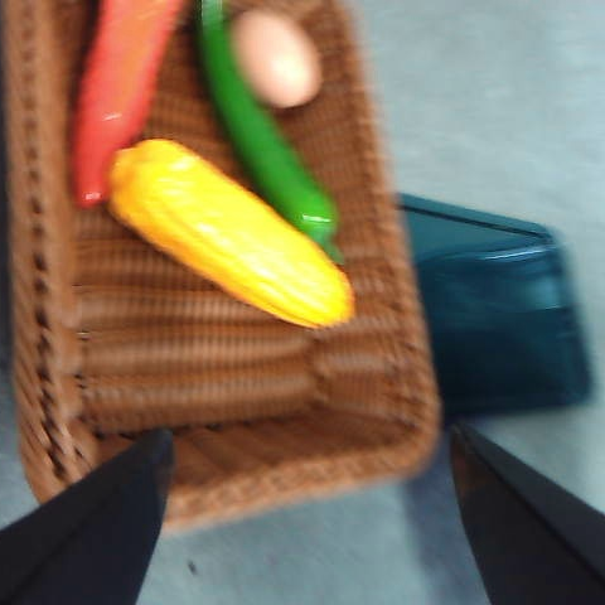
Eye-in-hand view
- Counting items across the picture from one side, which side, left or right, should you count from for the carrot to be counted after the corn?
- Right
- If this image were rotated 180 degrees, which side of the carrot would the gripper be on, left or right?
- Left
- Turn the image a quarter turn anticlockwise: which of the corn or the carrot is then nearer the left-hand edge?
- The carrot
